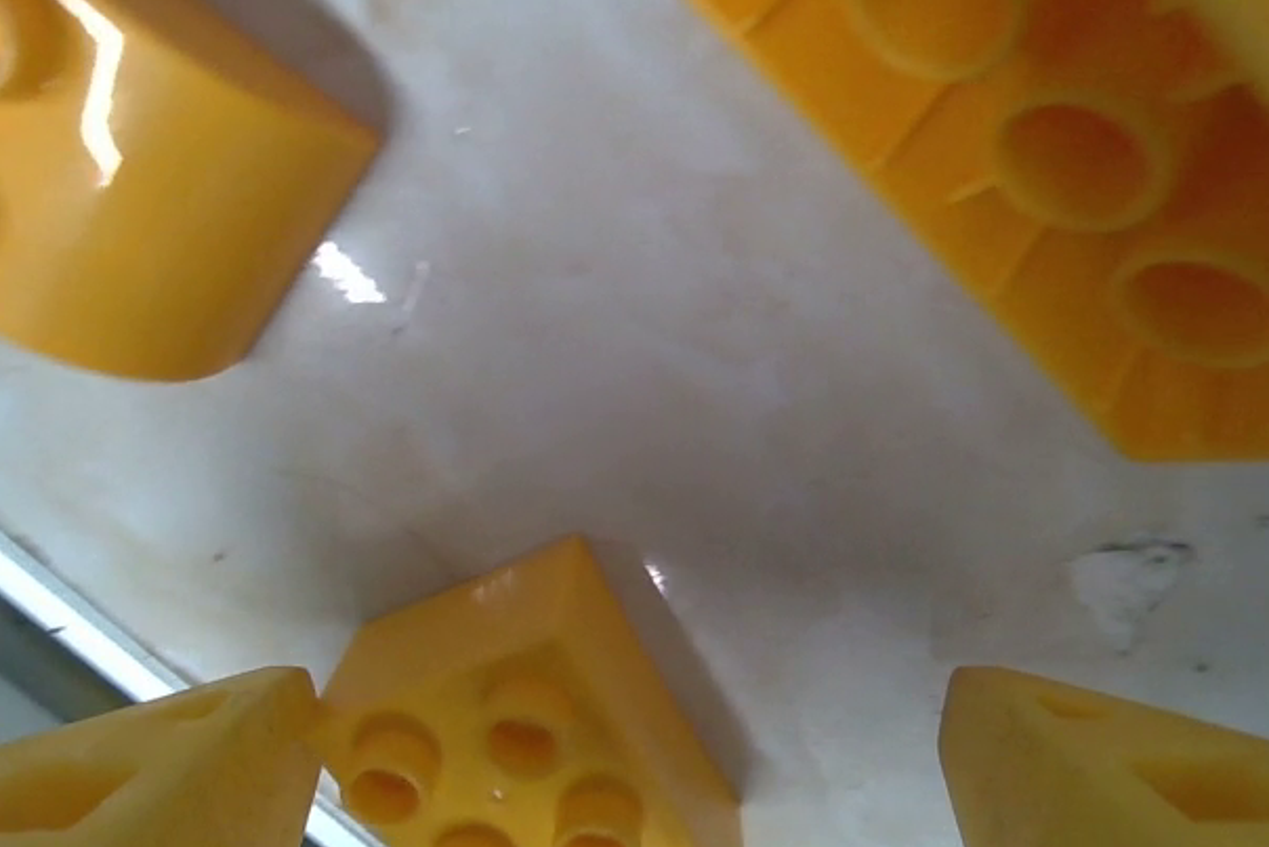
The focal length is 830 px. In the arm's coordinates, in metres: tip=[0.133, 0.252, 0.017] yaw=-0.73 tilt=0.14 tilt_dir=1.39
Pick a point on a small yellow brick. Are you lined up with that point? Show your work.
Small yellow brick: pixel (530, 747)
Where the gripper would land: (632, 708)
Offset right in the picture ≈ -0.010 m
Offset up in the picture ≈ 0.001 m
Picture right, in the arm's axes = (cos(yaw), sin(yaw)) = (cos(-0.73), sin(-0.73)) = (0.745, -0.667)
Picture up, in the arm's axes = (-sin(yaw), cos(yaw)) = (0.667, 0.745)
Move = offset right × picture right + offset up × picture up = -0.010 × (0.745, -0.667) + 0.001 × (0.667, 0.745) = (-0.007, 0.007) m
Goal = tip + move = (0.133, 0.252) + (-0.007, 0.007) = (0.126, 0.259) m
Length of the move = √((-0.007)² + 0.007²) = 0.010 m
Lined up (within 0.02 m)? 0.010 < 0.02, so yes
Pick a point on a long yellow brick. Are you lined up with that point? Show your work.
Long yellow brick: pixel (1047, 137)
Where the gripper would land: (632, 708)
Offset right in the picture ≈ 0.032 m
Offset up in the picture ≈ 0.062 m
Picture right, in the arm's axes = (cos(yaw), sin(yaw)) = (cos(-0.73), sin(-0.73)) = (0.745, -0.667)
Picture up, in the arm's axes = (-sin(yaw), cos(yaw)) = (0.667, 0.745)
Move = offset right × picture right + offset up × picture up = 0.032 × (0.745, -0.667) + 0.062 × (0.667, 0.745) = (0.065, 0.025) m
Goal = tip + move = (0.133, 0.252) + (0.065, 0.025) = (0.198, 0.277) m
Length of the move = √(0.065² + 0.025²) = 0.070 m
Lined up (within 0.02 m)? 0.070 ≥ 0.02, so no
